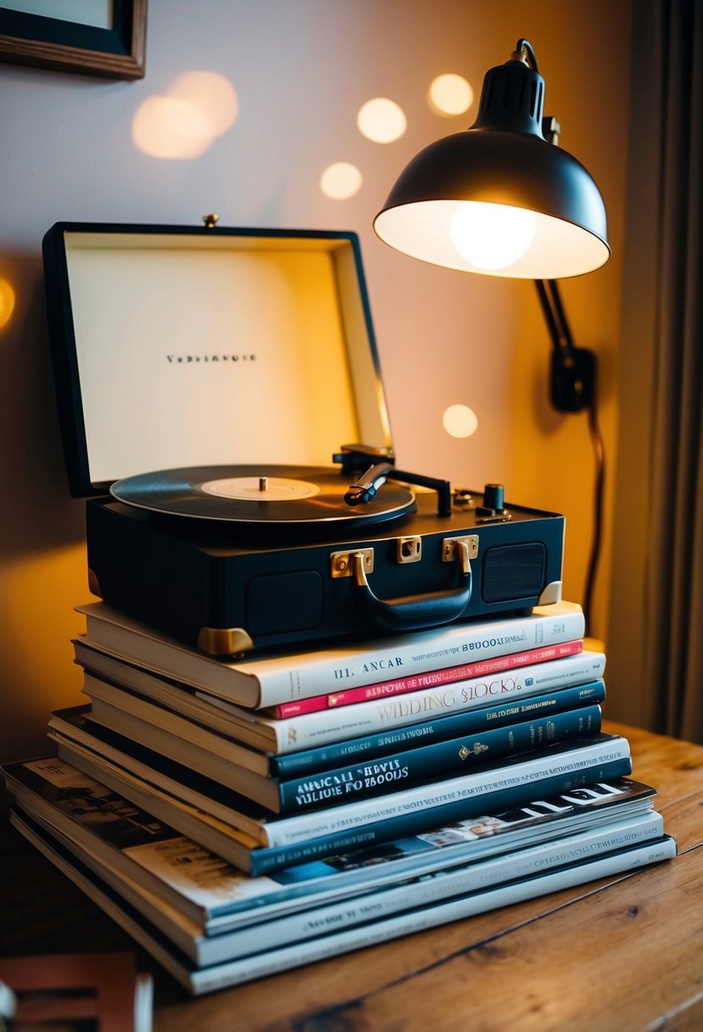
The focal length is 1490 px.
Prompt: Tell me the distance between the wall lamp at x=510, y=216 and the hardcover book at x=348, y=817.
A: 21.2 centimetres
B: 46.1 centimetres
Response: B

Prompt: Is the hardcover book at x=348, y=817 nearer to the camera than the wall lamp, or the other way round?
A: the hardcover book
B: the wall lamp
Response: A

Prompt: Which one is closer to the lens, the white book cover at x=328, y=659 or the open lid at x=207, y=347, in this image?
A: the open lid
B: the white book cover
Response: B

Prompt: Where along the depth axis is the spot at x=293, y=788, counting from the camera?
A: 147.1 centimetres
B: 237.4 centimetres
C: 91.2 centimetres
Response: C

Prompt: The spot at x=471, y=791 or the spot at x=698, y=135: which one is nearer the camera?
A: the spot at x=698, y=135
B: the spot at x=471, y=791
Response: B

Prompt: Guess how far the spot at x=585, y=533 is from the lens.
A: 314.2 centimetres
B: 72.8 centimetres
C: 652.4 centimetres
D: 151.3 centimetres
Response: D

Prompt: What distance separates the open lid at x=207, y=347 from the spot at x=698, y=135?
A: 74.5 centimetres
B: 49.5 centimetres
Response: B

